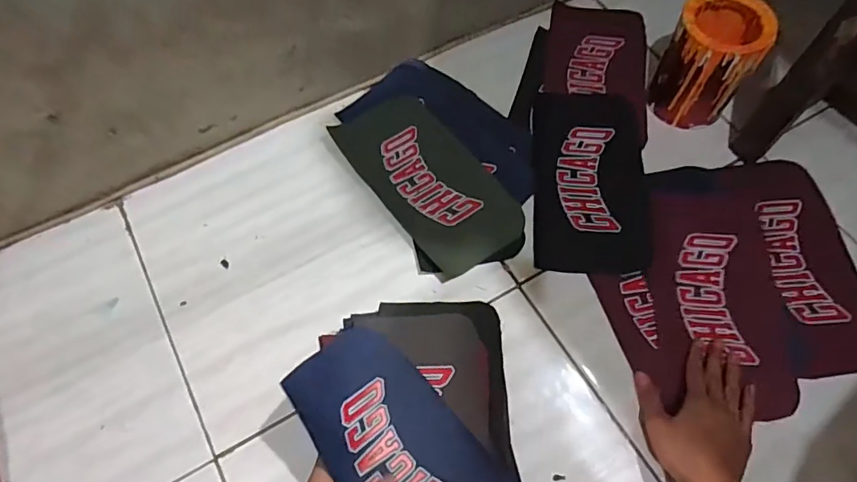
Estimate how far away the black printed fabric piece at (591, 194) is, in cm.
69.5
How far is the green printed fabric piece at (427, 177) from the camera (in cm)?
69.7
